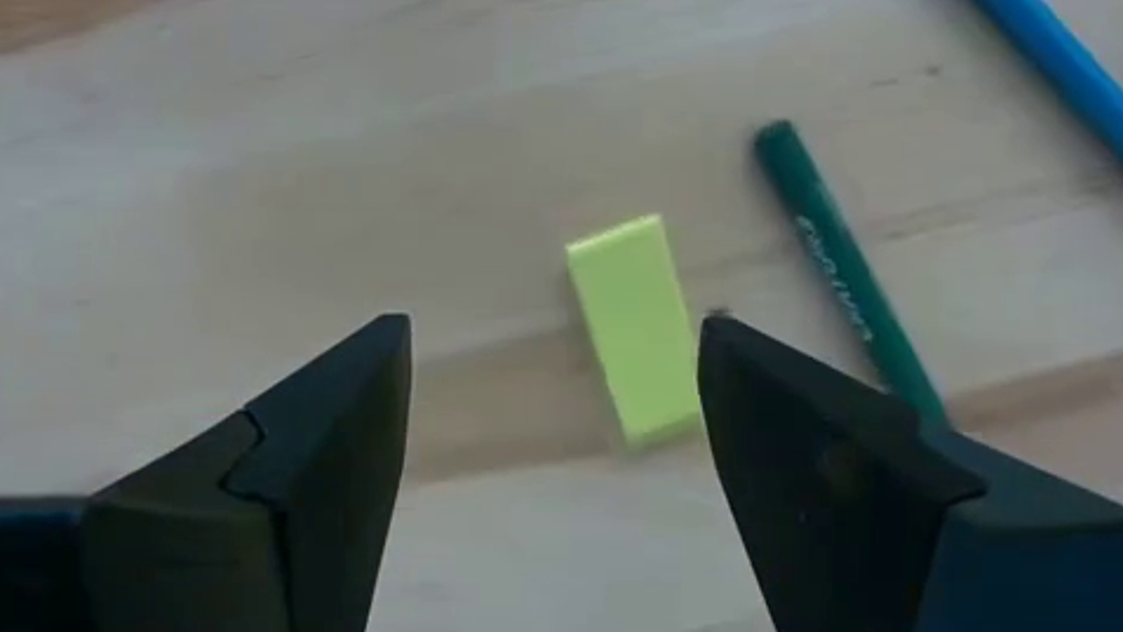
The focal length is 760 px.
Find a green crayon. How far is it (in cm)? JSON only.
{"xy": [846, 271], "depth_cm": 15.7}
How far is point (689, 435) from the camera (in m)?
0.168
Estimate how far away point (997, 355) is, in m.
0.169
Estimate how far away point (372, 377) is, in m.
0.083
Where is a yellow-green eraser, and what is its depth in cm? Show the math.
Position in the image: (635, 332)
Opposite edges: (593, 347), (692, 317)
Apparent size = √((692 − 593)² + (347 − 317)²) = 103 px
True size ≈ 2.2 cm
Distance = focal length × true size / apparent size = 760 × 2.2 / 103 = 16.2 cm
